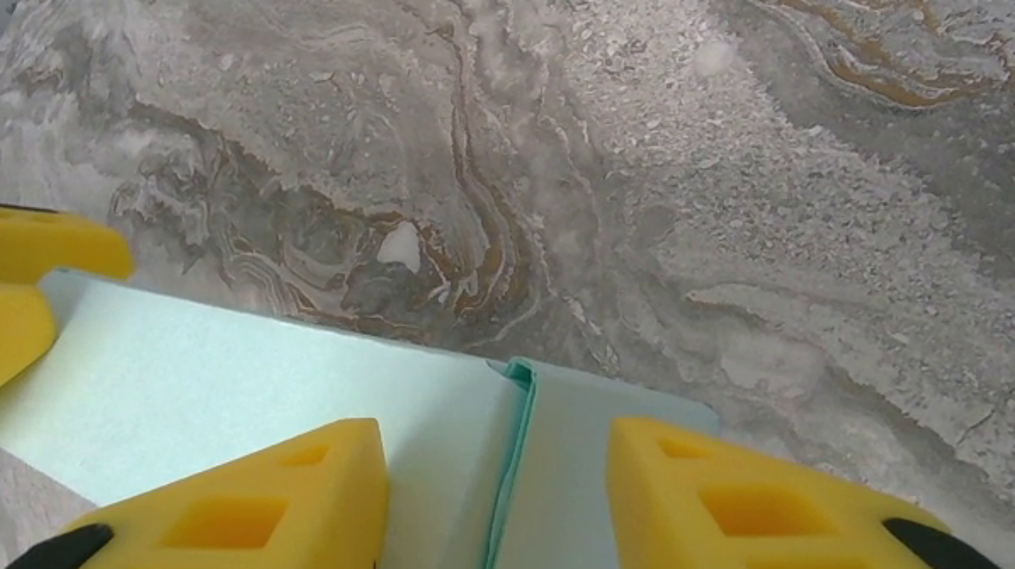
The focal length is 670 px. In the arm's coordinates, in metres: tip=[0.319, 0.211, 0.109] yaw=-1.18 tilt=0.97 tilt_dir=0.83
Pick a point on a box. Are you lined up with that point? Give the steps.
Box: pixel (250, 388)
Where the gripper would land if it went straight down: (499, 452)
Error right in the picture ≈ -0.050 m
Error up in the picture ≈ 0.013 m
Picture right, in the arm's axes = (cos(yaw), sin(yaw)) = (cos(-1.18), sin(-1.18)) = (0.381, -0.925)
Picture up, in the arm's axes = (-sin(yaw), cos(yaw)) = (0.925, 0.381)
Move = error right * picture right + error up * picture up = -0.050 * (0.381, -0.925) + 0.013 * (0.925, 0.381) = (-0.007, 0.051) m
New position = tip + move = (0.319, 0.211) + (-0.007, 0.051) = (0.312, 0.262) m
Length of the move = sqrt((-0.007)^2 + 0.051^2) = 0.051 m
Lined up (within 0.02 m)? 0.051 >= 0.02, so no
